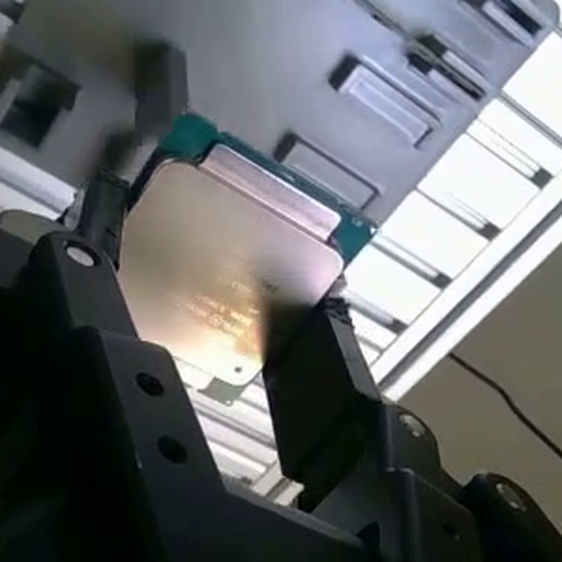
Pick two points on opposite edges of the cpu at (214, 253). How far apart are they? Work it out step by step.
Physical size ≈ 3.8 cm
Endpoints: (132, 193), (293, 311)
Size in pixels = √((293 − 132)² + (311 − 193)²) = 200 px
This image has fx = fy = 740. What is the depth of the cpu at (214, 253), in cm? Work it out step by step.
Distance = focal length × physical size / size in pixels = 740 × 3.8 / 200 = 14.1 cm
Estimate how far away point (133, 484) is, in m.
0.071
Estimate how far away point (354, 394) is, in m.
0.123
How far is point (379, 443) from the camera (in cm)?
10.9
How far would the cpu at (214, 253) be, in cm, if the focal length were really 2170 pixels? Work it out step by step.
Distance = focal length × physical size / size in pixels = 2170 × 3.8 / 200 = 41.2 cm
